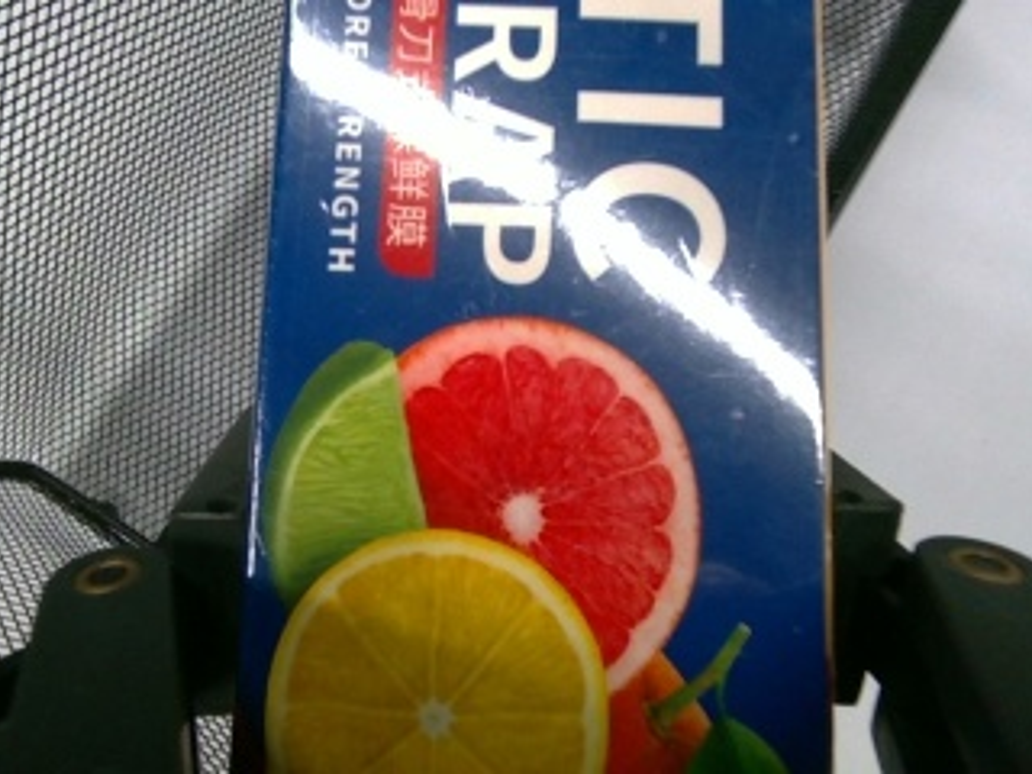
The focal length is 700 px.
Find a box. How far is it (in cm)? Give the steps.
Position in the image: (536, 585)
Opposite edges: (259, 387), (820, 387)
Apparent size = 820 − 259 = 561 px
Real size ≈ 5.7 cm
Depth = focal length × real size ÷ apparent size = 700 × 5.7 ÷ 561 = 7.1 cm
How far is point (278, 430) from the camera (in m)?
0.069
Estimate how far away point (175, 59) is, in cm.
25.3
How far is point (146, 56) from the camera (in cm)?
25.4
